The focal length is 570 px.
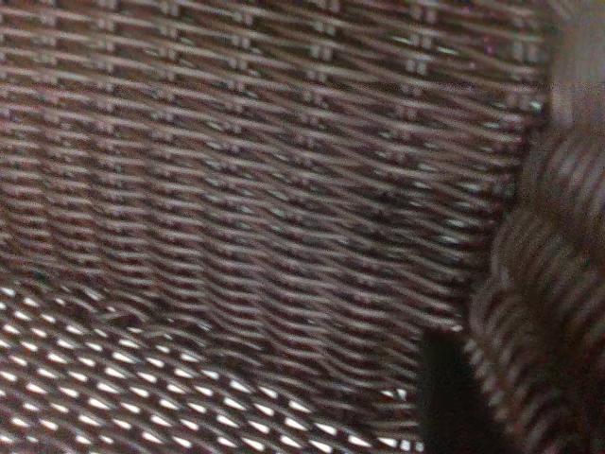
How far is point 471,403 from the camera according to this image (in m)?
0.096

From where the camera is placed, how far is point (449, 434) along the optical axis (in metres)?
0.087

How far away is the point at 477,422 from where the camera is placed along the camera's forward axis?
0.090 meters
